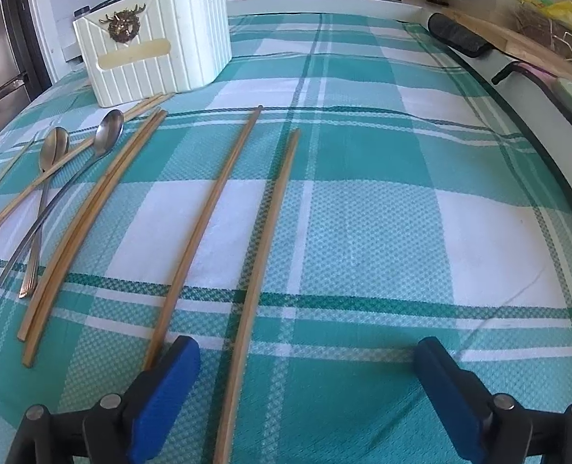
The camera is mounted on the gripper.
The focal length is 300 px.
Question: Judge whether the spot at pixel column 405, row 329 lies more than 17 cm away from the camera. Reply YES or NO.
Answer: NO

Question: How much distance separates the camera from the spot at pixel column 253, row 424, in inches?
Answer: I'd say 3.7 in.

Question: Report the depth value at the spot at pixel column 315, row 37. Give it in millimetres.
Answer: Looks like 413 mm.

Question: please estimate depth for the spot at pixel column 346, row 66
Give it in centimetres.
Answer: The spot at pixel column 346, row 66 sits about 30.9 cm away.

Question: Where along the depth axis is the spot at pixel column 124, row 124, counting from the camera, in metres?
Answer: Looks like 0.251 m.

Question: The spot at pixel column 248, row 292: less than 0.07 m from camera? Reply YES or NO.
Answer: NO

